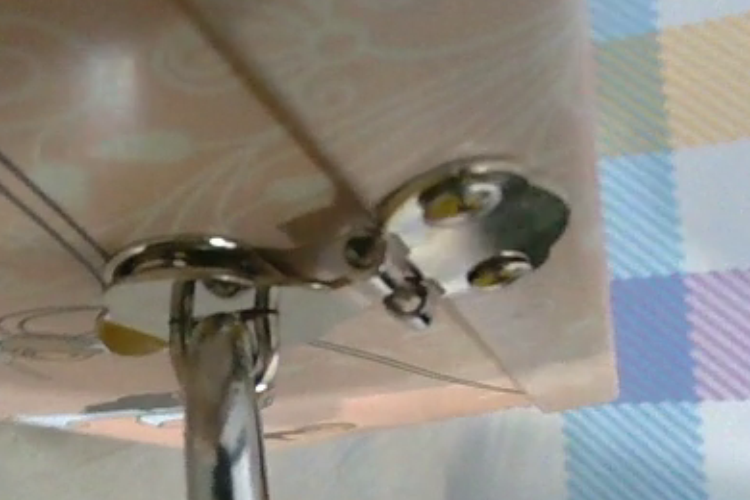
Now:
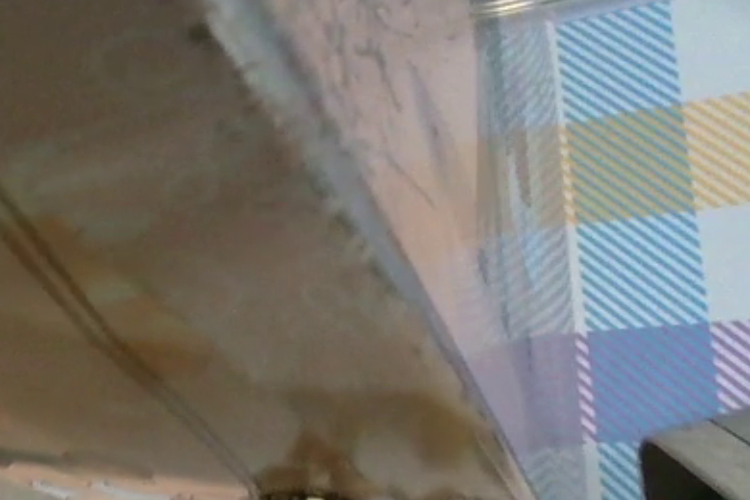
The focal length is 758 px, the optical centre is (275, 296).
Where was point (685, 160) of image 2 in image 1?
[660, 94]
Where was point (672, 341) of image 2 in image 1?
[644, 295]
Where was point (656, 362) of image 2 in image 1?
[627, 318]
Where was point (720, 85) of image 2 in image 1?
[699, 10]
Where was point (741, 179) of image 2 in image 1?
[721, 115]
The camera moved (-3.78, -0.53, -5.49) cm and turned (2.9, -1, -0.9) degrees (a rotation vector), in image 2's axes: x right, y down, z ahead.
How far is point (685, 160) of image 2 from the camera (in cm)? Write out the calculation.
In image 1: (660, 94)
Lens distortion: small
Without the rotation = (660, 94) rotated by (-2.9, 1, 0.9) degrees = (675, 139)
Shift in y = 139 - 160 = -21 px
Pixels from centre = 139 - 296 = -157 px
Depth = (focal length × move down - pixels from centre × move ahead) / shift = (758 × (-0.53) - (-157) × (-5.49)) / (-21) = (-401.74 - 861.93) / (-21) = -1263.67 / (-21) = 60.2 cm
